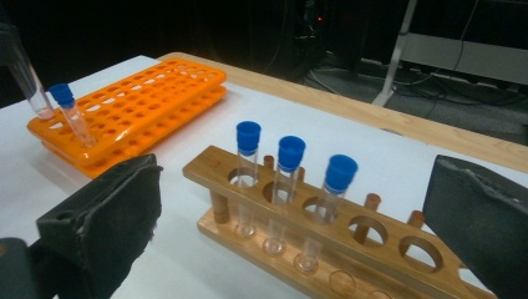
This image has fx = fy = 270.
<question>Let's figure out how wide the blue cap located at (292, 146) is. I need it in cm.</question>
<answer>I'd say 1.3 cm.</answer>
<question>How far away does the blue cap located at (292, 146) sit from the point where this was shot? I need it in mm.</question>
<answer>It's 168 mm away.</answer>
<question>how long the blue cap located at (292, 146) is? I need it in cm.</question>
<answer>Roughly 2.2 cm.</answer>
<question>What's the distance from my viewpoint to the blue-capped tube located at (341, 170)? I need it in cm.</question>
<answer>Roughly 14.7 cm from the viewpoint.</answer>
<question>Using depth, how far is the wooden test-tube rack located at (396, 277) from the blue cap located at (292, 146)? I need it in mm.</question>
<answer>Just about 93 mm.</answer>
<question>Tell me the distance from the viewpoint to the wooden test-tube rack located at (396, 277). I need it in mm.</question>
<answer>The wooden test-tube rack located at (396, 277) sits about 148 mm away.</answer>
